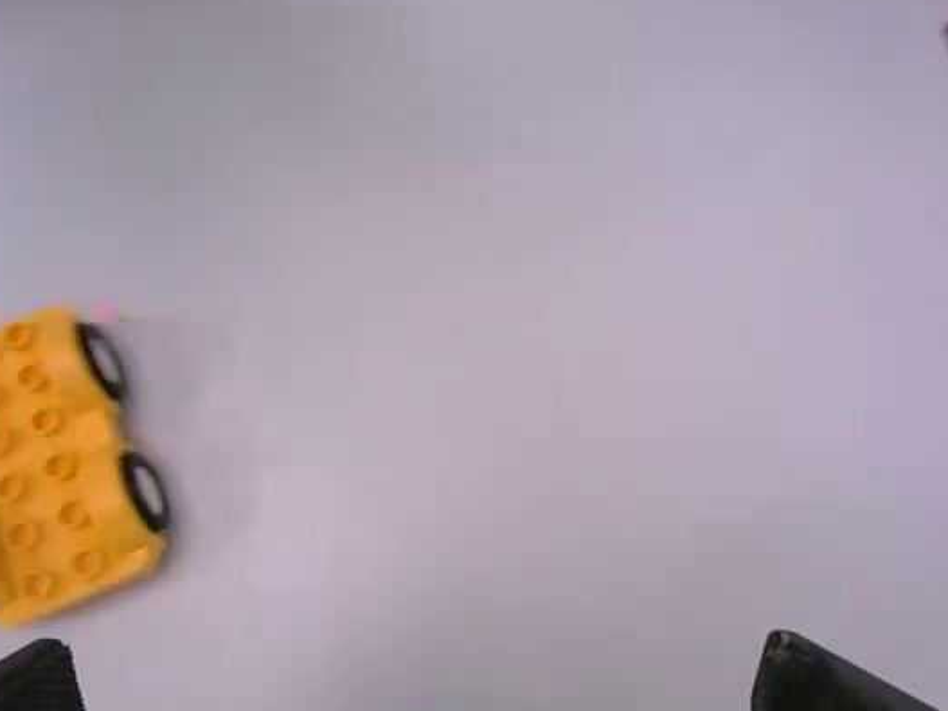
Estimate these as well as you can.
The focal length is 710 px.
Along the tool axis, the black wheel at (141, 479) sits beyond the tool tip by 0.12 m.
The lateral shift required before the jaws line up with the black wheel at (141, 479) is 0.09 m to the left.
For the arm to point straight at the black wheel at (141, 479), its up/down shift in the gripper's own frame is 0.04 m down.
